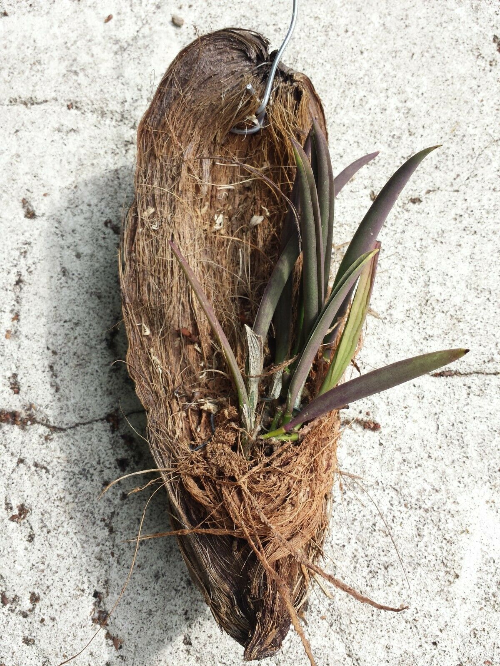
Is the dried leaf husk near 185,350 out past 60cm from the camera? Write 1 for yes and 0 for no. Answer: 0
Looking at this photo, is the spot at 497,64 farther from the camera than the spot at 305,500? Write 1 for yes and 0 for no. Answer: 1
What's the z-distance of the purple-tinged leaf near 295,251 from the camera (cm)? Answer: 32.5cm
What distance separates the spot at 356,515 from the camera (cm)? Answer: 37.1cm
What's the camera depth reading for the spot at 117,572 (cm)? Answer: 36.1cm
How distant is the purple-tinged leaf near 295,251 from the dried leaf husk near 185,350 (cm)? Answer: 6.7cm
